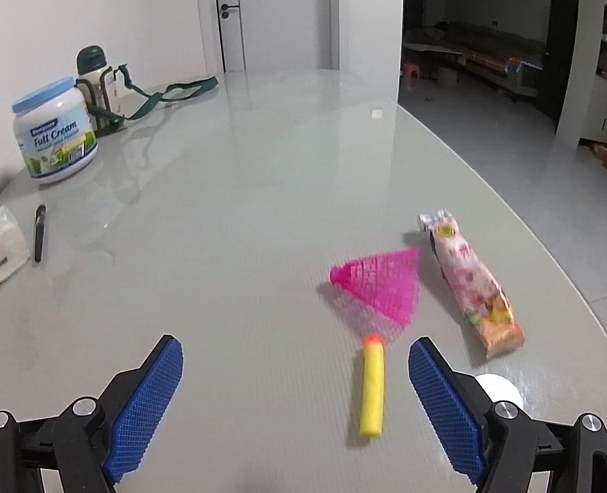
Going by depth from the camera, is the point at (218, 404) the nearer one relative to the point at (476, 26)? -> yep
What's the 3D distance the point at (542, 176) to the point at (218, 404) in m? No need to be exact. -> 2.59 m
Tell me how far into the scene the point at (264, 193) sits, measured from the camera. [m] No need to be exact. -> 0.38 m
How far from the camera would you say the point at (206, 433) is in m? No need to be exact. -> 0.18 m
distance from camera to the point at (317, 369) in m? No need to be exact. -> 0.22 m
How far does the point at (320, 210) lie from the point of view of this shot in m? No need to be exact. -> 0.35 m
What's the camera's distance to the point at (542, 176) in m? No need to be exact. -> 1.95 m
